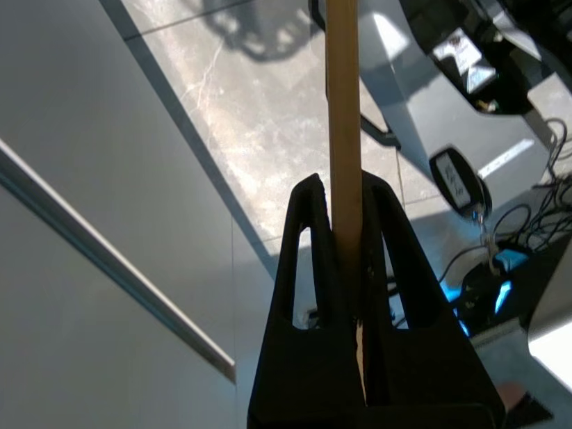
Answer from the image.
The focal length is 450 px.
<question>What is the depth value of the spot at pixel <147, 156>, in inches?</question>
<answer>25.1 in.</answer>
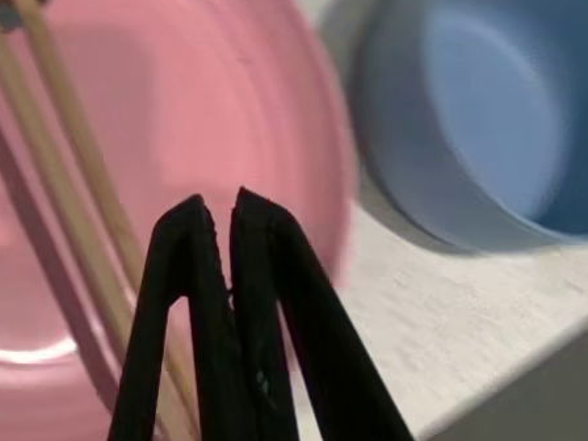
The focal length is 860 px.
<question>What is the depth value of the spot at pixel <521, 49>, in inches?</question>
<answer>13.9 in.</answer>
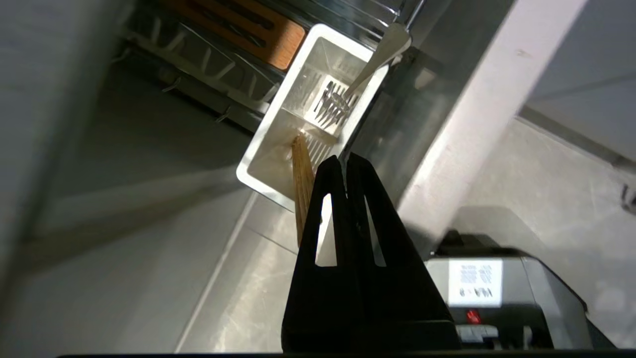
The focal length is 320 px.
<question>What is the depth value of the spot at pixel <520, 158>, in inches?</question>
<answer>33.2 in.</answer>
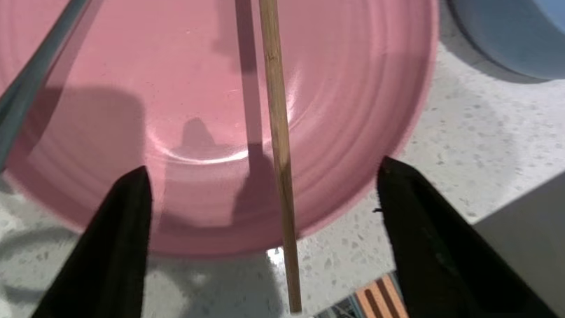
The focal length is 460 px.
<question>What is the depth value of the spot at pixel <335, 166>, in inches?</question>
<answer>8.2 in.</answer>
